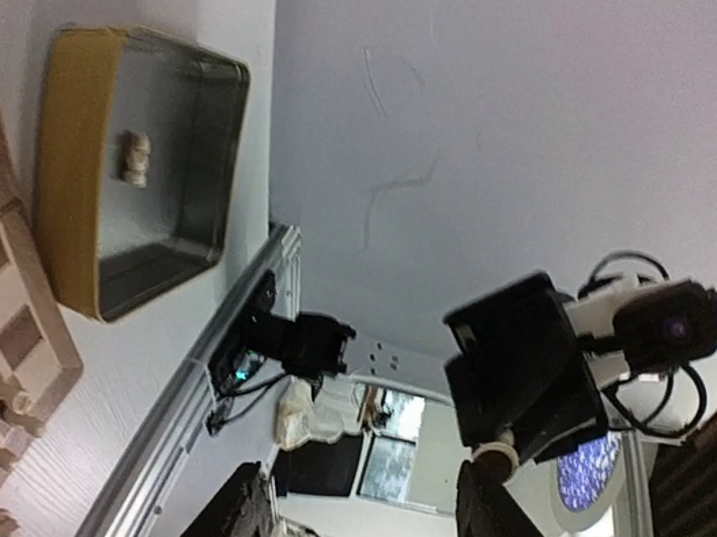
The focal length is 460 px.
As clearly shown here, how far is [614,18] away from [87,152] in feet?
1.83

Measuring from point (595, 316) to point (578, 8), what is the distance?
425 mm

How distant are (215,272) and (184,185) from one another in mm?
155

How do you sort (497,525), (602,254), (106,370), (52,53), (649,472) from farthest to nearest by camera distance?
(649,472)
(602,254)
(106,370)
(52,53)
(497,525)

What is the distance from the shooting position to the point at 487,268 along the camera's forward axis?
70.6 centimetres

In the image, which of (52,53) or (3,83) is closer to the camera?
(3,83)

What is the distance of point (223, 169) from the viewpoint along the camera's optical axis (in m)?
0.39

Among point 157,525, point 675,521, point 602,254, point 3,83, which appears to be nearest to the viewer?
point 3,83

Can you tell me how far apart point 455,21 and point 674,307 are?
1.473 ft

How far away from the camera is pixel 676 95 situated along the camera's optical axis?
0.47 meters

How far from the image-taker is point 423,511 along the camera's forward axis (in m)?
4.34

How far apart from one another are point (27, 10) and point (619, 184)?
66.7 centimetres

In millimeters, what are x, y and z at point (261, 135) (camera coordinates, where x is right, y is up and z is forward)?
(-125, 171, 573)

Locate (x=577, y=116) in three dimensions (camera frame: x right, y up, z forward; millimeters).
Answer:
(282, 194, 528)

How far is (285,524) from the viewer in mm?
1101

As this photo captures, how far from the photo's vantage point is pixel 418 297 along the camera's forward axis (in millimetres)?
773

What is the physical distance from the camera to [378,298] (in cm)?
79.9

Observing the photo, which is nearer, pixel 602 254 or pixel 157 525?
pixel 157 525

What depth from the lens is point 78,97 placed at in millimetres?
211

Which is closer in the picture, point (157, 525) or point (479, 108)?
point (157, 525)

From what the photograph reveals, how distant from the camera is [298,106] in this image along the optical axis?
610mm

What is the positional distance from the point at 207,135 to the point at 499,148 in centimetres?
38.1

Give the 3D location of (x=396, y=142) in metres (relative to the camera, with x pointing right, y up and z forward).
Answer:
(0.052, 0.172, 0.613)
